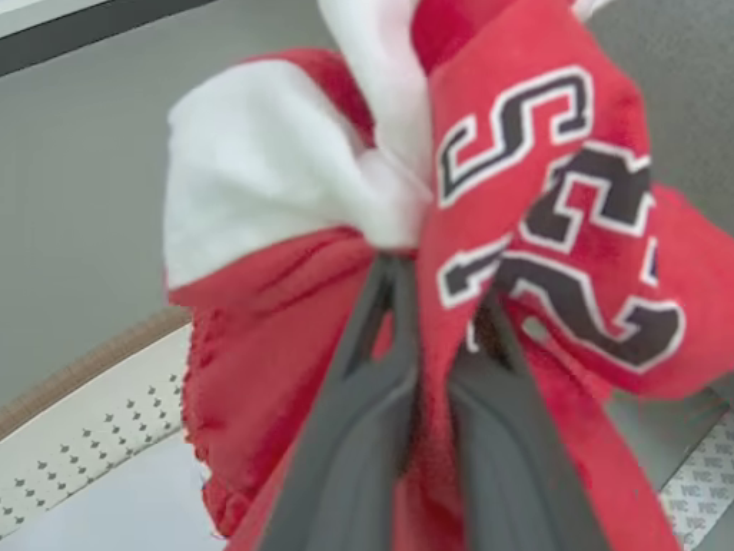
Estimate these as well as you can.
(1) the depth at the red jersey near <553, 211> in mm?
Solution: It's roughly 99mm from the lens.
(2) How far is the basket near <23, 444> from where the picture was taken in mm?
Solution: Depth: 357mm.
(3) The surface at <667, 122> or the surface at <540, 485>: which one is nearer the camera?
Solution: The surface at <540, 485> is closer.
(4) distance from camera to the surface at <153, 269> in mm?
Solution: The depth is 548mm.
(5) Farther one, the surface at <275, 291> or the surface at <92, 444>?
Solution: Looks like the surface at <92, 444>.
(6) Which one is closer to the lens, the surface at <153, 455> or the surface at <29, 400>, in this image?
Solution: The surface at <29, 400> is the nearer one.
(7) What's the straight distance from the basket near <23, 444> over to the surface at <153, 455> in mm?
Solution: About 91mm, straight-line.
